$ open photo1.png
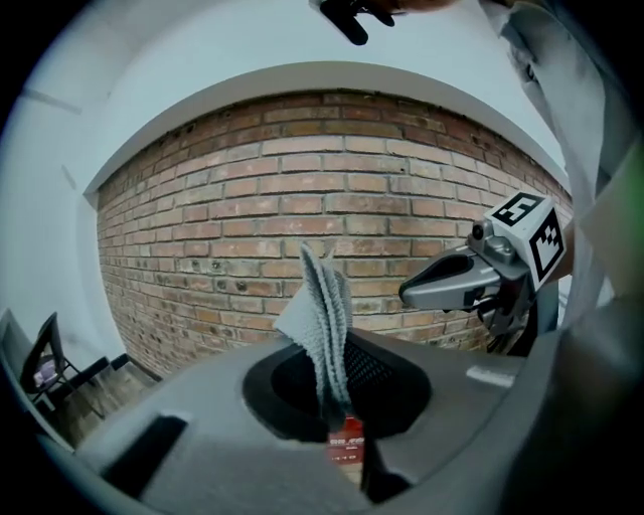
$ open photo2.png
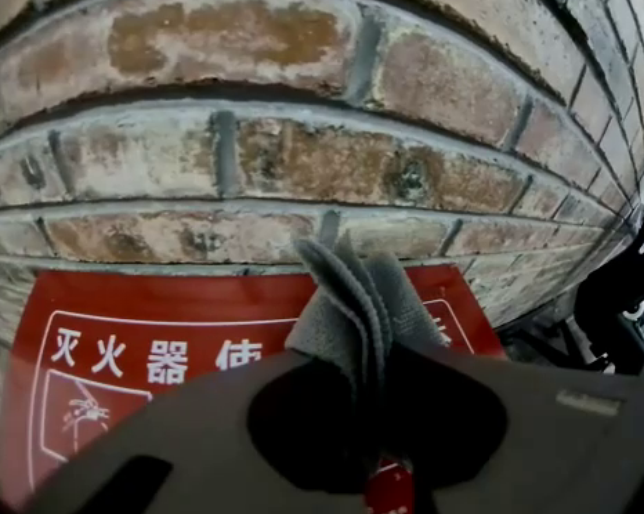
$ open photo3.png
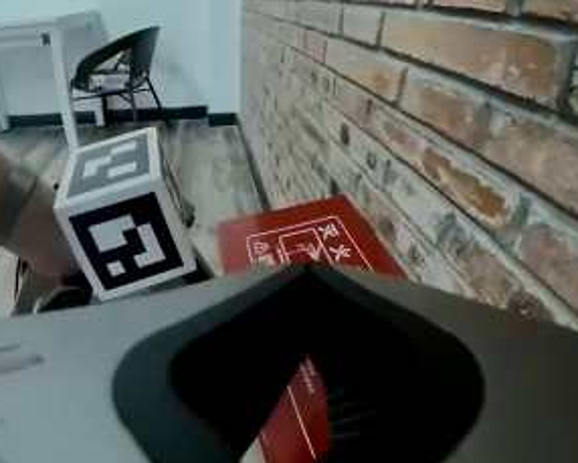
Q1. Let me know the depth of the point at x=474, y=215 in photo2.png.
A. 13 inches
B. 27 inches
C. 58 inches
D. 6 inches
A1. D. 6 inches

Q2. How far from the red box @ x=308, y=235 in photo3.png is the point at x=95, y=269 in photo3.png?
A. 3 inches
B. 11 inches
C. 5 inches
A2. B. 11 inches

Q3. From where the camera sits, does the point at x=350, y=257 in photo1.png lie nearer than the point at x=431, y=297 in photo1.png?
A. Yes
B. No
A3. B. No

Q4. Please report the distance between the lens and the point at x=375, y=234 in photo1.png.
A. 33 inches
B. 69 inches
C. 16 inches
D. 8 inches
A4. C. 16 inches

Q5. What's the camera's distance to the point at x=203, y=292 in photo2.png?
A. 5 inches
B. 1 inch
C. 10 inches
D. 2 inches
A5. A. 5 inches

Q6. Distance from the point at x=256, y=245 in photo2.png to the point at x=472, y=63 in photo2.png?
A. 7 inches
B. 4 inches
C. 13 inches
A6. A. 7 inches

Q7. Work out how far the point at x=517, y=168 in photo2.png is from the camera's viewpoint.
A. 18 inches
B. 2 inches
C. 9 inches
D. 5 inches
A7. D. 5 inches

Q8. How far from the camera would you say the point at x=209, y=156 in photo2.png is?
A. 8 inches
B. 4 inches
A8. B. 4 inches

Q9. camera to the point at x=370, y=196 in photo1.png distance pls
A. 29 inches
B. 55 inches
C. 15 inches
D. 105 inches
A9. C. 15 inches

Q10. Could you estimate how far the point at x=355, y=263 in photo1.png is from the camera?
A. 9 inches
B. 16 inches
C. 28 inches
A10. B. 16 inches

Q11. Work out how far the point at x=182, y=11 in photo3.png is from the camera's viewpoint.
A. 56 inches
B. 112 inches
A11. A. 56 inches

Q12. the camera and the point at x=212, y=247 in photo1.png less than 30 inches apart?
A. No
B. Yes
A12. B. Yes

